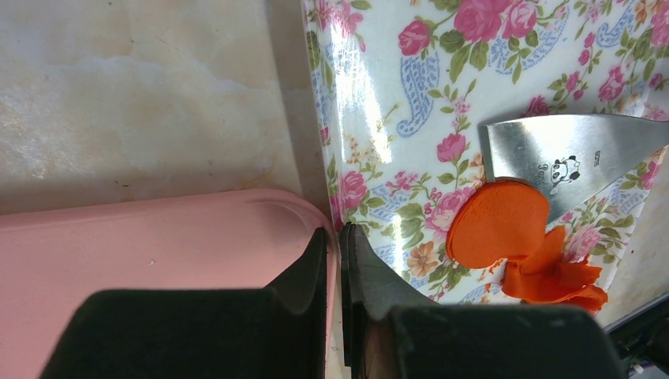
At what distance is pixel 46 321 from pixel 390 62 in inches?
6.51

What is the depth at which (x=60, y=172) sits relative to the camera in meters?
0.110

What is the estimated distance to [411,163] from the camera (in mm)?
154

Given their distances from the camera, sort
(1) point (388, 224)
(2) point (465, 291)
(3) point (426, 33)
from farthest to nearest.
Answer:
(2) point (465, 291)
(1) point (388, 224)
(3) point (426, 33)

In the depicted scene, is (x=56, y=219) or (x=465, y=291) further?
(x=465, y=291)

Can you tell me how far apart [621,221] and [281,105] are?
25.5 cm

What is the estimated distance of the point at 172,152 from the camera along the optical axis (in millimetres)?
120

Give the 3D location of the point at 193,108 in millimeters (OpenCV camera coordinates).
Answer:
(-50, -28, 116)

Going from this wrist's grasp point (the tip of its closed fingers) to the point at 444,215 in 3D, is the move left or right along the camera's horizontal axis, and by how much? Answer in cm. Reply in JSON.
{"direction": "right", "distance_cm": 5.4}

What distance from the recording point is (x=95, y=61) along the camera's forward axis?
0.331 ft

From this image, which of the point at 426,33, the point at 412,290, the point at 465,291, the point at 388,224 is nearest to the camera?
the point at 412,290

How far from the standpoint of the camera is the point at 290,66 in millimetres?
121

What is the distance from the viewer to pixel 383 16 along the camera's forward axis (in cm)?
12.1

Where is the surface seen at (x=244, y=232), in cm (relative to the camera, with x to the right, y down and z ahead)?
(-4.0, 1.8, 14.2)

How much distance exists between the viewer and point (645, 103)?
0.655 feet

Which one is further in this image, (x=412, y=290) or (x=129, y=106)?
(x=129, y=106)

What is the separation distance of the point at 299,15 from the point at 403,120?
0.057 metres

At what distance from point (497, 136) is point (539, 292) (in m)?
0.125

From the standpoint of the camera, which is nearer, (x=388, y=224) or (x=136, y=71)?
(x=136, y=71)

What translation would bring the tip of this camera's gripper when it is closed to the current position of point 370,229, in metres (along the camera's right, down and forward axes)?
(0.015, 0.000, 0.015)

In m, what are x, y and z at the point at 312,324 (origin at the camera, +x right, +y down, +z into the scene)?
(-0.006, 0.027, 0.069)

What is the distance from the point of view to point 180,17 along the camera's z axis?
0.339ft

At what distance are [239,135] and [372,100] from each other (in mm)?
53

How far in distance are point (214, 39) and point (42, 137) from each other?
0.202 feet

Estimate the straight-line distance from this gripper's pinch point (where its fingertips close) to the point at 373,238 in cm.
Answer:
2.5

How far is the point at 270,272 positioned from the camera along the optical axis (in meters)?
0.157

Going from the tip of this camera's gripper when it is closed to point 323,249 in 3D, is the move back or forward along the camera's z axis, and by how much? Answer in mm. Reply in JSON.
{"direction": "back", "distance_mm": 32}
